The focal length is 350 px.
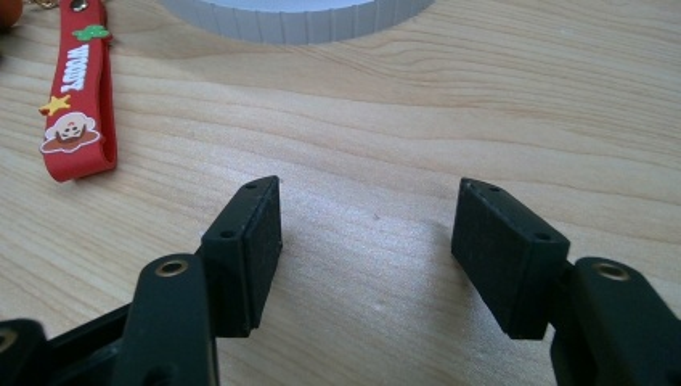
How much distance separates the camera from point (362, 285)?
103 mm

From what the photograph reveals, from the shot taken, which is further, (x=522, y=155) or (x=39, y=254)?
(x=522, y=155)

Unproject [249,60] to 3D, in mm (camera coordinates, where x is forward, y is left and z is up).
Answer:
(149, 39, 57)

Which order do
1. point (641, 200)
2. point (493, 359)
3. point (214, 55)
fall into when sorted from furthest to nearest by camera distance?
point (214, 55), point (641, 200), point (493, 359)

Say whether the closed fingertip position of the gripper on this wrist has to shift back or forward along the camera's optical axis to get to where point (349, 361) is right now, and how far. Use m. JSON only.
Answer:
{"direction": "back", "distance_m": 0.019}

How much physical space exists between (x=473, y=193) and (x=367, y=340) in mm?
48

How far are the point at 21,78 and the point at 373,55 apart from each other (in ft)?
0.479

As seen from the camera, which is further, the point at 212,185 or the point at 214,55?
the point at 214,55

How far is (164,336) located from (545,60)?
17.3cm

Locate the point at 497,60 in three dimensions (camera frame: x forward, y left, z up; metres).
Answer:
(0.151, -0.068, 0.057)

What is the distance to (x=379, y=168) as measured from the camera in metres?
0.123

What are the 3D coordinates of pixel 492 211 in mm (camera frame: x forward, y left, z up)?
(77, -34, -4)

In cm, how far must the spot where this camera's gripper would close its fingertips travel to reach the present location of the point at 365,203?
0.5

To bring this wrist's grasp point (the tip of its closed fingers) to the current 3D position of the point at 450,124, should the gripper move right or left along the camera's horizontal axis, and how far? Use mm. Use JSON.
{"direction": "right", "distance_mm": 33}

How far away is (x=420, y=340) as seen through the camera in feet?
0.314

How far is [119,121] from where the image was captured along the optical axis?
132 millimetres

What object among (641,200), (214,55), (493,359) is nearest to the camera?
(493,359)

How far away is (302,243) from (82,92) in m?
0.097

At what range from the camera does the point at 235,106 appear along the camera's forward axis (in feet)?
0.447

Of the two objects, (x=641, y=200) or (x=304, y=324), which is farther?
(x=641, y=200)

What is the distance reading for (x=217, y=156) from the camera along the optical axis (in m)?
0.125

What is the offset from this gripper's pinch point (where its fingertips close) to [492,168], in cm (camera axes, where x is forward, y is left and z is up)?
(1.1, -4.5, 1.5)

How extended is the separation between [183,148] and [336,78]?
0.216 ft

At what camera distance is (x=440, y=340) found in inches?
3.77

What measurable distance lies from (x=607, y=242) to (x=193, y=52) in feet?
0.566

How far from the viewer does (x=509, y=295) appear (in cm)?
7.1

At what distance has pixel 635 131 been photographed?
13.3 cm
